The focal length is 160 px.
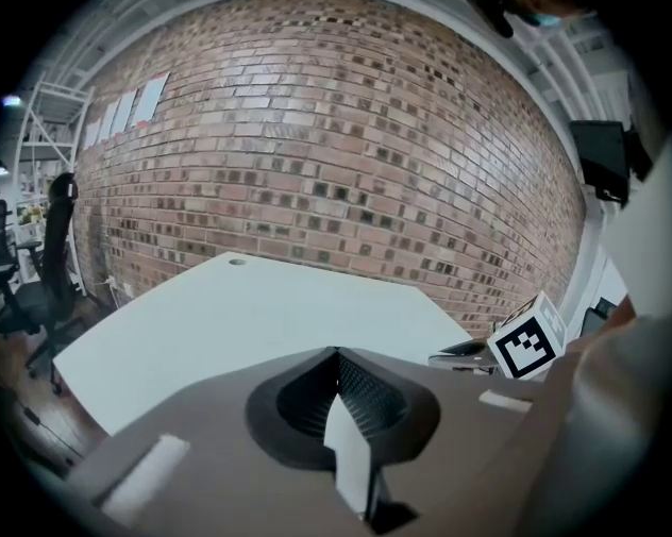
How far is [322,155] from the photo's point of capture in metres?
0.486

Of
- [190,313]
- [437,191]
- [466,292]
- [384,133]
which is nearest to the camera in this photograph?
[190,313]

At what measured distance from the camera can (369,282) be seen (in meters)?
0.589

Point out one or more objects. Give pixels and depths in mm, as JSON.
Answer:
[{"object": "brick wall", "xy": [336, 157], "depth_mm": 491}]

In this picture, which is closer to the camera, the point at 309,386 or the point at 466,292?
the point at 309,386

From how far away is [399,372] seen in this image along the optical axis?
7.0 cm

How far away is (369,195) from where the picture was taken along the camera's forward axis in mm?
541

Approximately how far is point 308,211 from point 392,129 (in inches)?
17.49

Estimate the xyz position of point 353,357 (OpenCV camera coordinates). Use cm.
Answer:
(1.1, 5.5, 9.0)

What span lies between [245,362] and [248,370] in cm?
15.3

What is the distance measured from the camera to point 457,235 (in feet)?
2.006

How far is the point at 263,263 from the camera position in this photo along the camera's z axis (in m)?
0.530

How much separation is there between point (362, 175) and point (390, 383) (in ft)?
1.961

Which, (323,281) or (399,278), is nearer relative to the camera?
(323,281)

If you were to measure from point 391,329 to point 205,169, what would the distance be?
2.685ft

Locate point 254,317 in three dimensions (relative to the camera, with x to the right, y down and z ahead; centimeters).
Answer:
(-15.0, 9.1, 27.0)

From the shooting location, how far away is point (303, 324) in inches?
11.32

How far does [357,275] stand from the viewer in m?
0.638
